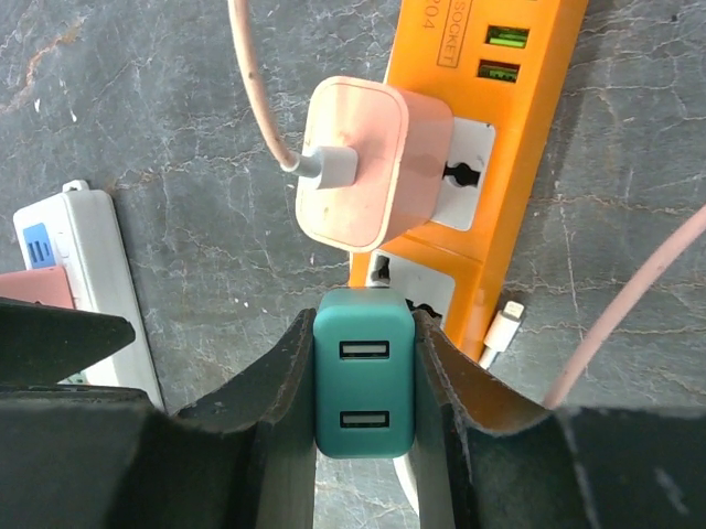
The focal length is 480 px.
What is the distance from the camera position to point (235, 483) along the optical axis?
0.054 metres

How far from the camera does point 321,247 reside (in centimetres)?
22.5

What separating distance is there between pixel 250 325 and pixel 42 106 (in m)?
0.232

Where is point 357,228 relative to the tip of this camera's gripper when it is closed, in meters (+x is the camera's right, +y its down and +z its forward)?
(-0.003, -0.027, -0.024)

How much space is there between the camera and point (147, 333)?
323 millimetres

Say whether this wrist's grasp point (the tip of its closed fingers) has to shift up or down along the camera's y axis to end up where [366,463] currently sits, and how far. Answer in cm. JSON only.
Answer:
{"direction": "down", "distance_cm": 8.1}

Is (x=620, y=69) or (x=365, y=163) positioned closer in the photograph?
(x=365, y=163)

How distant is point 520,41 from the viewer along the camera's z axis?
13.3 cm

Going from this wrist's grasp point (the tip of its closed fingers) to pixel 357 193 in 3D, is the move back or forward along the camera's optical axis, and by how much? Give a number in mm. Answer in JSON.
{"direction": "back", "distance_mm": 26}

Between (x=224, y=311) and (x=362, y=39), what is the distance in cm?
16.2

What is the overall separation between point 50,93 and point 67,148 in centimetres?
3.9

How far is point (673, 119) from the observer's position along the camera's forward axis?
0.140 m

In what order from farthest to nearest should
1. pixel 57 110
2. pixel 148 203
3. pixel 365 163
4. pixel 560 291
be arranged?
pixel 57 110 → pixel 148 203 → pixel 560 291 → pixel 365 163

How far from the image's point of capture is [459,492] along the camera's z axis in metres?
0.064

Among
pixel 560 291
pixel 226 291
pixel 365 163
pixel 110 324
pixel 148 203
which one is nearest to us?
pixel 365 163

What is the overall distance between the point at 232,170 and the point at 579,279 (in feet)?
0.571

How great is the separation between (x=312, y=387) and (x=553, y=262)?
0.335 ft

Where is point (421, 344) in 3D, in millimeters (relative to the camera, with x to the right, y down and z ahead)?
(17, 19, 113)

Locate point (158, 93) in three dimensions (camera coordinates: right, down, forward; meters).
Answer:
(-0.108, -0.096, 0.270)

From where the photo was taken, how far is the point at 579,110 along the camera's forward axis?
15.4 centimetres

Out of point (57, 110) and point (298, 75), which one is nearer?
point (298, 75)

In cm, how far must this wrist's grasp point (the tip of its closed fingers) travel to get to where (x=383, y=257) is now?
3.2

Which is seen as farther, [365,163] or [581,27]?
[581,27]

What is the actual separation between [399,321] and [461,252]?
0.047 m

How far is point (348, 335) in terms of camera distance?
0.390 ft

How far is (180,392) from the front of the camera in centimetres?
31.4

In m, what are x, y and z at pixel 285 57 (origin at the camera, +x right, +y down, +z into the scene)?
(-0.030, -0.094, 0.217)
